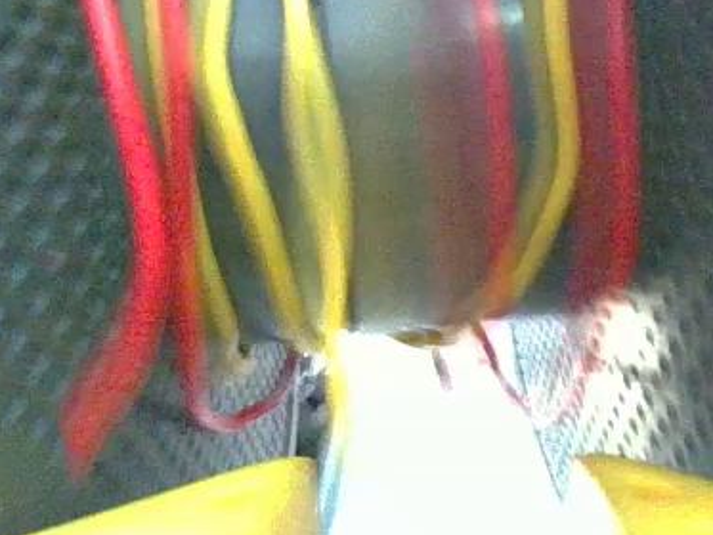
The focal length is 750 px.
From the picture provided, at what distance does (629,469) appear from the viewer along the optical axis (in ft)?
0.274

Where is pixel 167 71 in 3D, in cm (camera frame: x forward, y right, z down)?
(9.2, -2.3, -2.4)

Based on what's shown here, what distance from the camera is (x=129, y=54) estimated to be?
89mm

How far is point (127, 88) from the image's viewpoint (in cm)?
8.9

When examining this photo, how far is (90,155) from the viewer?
0.287 ft

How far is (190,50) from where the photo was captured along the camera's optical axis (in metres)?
0.093

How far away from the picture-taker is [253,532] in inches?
3.02

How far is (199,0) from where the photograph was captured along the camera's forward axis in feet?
0.304

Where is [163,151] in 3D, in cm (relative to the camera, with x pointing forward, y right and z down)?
(9.4, -2.4, -1.4)

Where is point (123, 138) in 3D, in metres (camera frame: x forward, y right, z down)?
(0.091, -0.027, -0.015)

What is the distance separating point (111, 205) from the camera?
91 millimetres

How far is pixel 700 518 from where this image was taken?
71 mm
